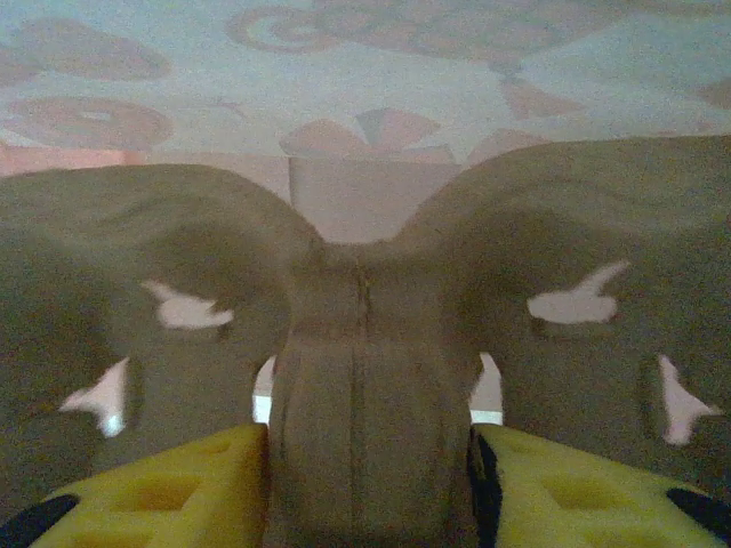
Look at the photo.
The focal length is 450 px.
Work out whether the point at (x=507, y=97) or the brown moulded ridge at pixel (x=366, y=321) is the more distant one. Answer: The point at (x=507, y=97)
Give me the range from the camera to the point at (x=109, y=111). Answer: 17.3 cm
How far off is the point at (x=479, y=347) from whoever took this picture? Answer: 10.3 cm
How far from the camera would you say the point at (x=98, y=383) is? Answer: 11.0 cm
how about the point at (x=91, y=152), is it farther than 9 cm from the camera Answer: Yep
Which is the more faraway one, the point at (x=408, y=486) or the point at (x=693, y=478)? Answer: The point at (x=693, y=478)
